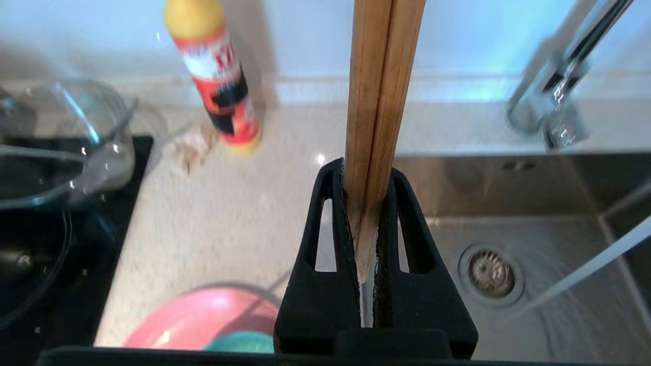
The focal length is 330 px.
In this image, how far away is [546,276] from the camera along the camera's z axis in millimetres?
593

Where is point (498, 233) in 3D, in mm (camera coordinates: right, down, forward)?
(324, 86, 633)

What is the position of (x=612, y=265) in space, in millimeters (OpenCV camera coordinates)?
(512, 140, 598)

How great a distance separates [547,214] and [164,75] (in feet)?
2.324

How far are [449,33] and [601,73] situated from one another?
0.828 ft

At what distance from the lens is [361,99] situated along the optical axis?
96mm

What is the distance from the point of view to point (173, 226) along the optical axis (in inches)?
16.20

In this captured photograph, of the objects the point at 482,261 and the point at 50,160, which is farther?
the point at 482,261

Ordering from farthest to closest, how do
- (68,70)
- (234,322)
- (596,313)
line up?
(596,313) → (68,70) → (234,322)

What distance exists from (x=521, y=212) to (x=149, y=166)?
639 mm

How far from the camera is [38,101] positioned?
1.559ft

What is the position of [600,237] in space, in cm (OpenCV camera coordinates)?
(51.3, 9.4, 62.4)

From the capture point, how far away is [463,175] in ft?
1.717

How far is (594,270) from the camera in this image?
596 mm

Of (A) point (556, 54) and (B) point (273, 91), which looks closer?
(A) point (556, 54)

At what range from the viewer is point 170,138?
1.538ft

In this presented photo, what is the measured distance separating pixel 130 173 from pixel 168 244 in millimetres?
113

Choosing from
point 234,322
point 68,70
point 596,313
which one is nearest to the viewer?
point 234,322

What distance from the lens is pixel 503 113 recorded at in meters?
0.504

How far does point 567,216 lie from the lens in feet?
2.101

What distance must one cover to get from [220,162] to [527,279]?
1.831ft

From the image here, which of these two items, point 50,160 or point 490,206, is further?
point 490,206

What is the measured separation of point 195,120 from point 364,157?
0.435 metres
